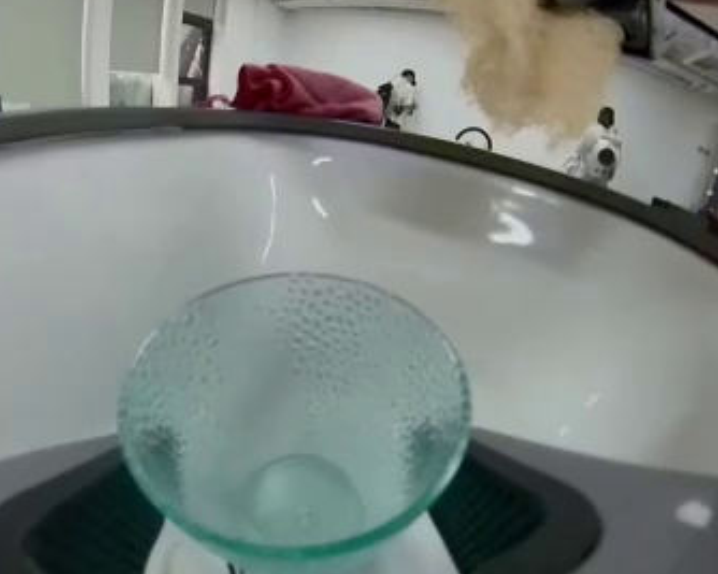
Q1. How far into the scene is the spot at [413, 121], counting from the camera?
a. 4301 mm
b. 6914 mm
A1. a

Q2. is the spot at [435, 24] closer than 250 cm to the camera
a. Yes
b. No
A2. b

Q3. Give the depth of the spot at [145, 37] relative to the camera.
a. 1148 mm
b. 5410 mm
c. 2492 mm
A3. c

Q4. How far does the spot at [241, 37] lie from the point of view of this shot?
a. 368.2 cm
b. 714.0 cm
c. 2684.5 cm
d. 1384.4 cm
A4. a

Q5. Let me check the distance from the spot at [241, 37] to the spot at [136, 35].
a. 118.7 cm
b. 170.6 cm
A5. b

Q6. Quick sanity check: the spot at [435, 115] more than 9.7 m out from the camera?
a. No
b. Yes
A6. a

